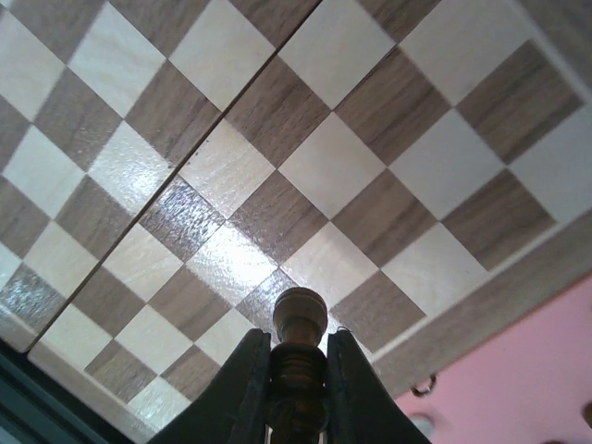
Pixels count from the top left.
The glossy checkered wooden board at pixel x=277, y=166 lies at roughly 143 mm from the camera.
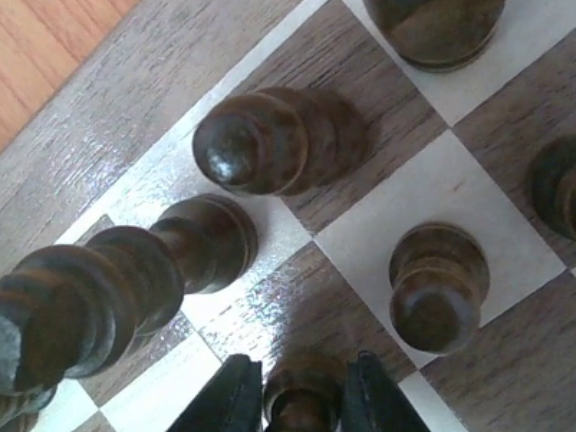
The bishop at pixel x=272, y=137 lies at roughly 61 mm from the camera.
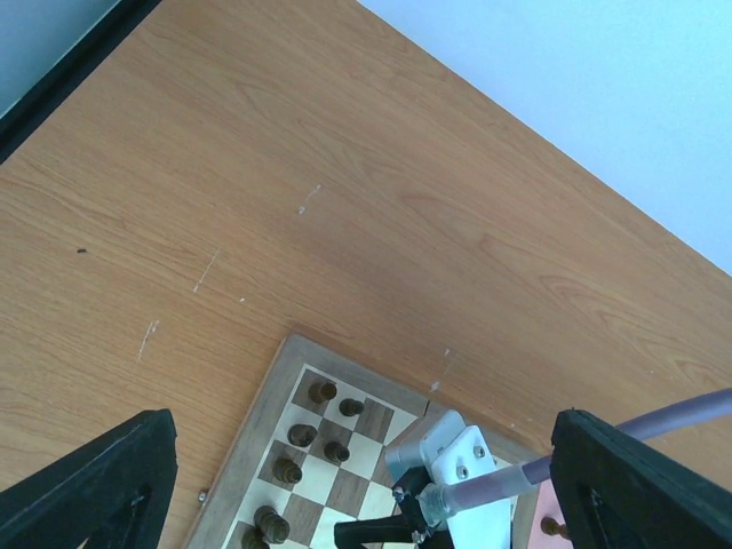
The point at x=418, y=229 lies at roughly 489 mm from the camera.
